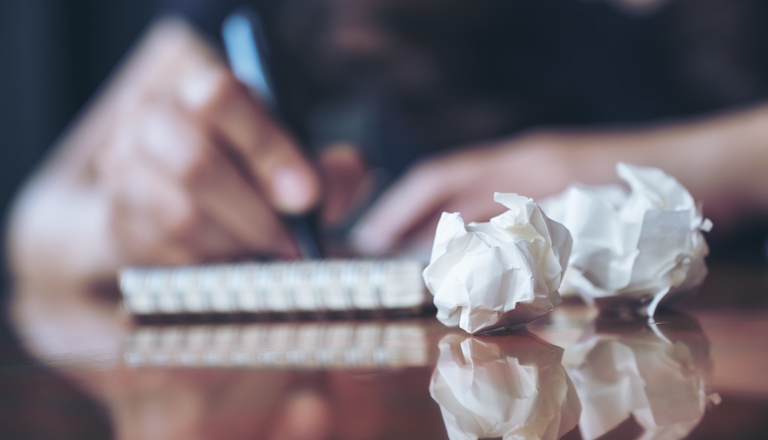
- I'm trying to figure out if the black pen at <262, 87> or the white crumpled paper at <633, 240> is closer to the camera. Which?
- Going with the white crumpled paper.
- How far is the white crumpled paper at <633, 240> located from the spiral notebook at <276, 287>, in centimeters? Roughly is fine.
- About 11 centimeters apart.
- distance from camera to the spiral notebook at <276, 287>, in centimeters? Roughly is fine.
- Roughly 29 centimeters from the viewpoint.
